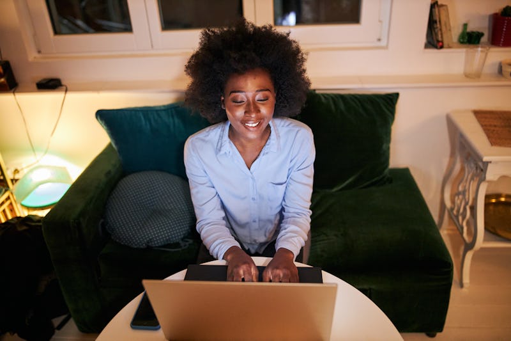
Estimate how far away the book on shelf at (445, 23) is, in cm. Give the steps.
Edge pixels: (442, 3), (449, 47)
Physical size ≈ 21.4 cm
Size in the image = √((449 - 442)² + (47 - 3)²) = 45 px
Focal length ≈ 430 px
Distance = focal length · physical size / size in the image = 430 · 21.4 / 45 = 204.5 cm
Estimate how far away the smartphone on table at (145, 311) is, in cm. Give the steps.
Edge pixels: (144, 291), (144, 330)
Physical size ≈ 9.7 cm
Size in the image = 330 - 291 = 39 px
Distance = focal length · physical size / size in the image = 430 · 9.7 / 39 = 106.9 cm
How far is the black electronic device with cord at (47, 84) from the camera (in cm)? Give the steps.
Edge pixels: (35, 84), (62, 83)
Physical size ≈ 13.5 cm
Size in the image = √((62 - 35)² + (84 - 83)²) = 27 px
Distance = focal length · physical size / size in the image = 430 · 13.5 / 27 = 215.0 cm
